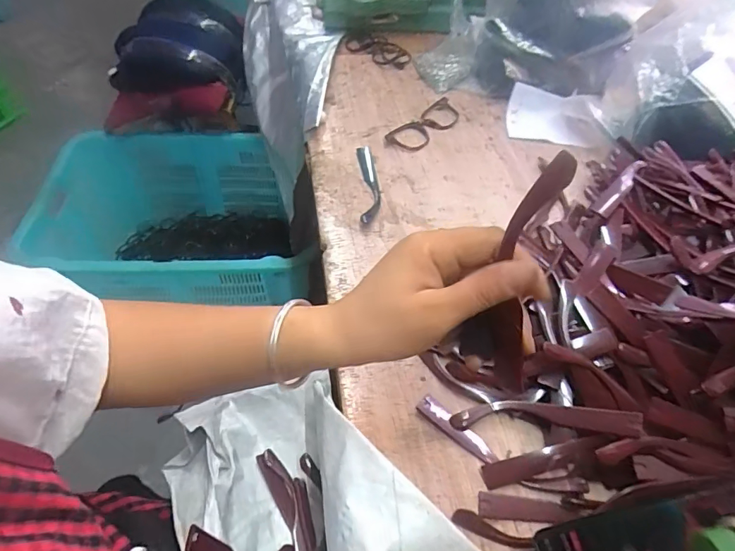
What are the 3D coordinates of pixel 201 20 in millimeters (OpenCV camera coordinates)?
(-570, -878, 1563)

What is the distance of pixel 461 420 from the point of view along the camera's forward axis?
16.37 inches

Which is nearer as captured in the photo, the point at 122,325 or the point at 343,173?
the point at 122,325

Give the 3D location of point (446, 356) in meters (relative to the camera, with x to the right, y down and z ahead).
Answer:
(0.080, 0.082, 0.461)

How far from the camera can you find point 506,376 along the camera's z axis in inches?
17.36

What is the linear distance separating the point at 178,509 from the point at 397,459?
0.690ft

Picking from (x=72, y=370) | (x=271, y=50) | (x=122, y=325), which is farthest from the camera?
(x=271, y=50)

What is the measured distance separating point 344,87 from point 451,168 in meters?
0.283

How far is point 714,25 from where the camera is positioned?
62.7 cm

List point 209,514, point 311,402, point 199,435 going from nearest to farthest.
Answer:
point 209,514 < point 199,435 < point 311,402

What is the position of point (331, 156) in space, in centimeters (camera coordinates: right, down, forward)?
(-5.6, -18.3, 69.7)

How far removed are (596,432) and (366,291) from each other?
10.18 inches

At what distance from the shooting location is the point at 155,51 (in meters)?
1.397

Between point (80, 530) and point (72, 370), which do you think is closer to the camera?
point (80, 530)

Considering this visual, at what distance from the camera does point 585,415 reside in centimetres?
39.4

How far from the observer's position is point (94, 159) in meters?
1.521

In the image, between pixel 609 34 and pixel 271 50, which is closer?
pixel 609 34

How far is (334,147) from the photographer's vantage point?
0.710 m

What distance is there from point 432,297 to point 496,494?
0.221 m

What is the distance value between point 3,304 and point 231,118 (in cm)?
141.8

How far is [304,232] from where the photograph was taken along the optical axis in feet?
3.930

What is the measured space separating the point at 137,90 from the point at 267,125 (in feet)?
1.475

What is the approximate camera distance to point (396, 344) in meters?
0.270
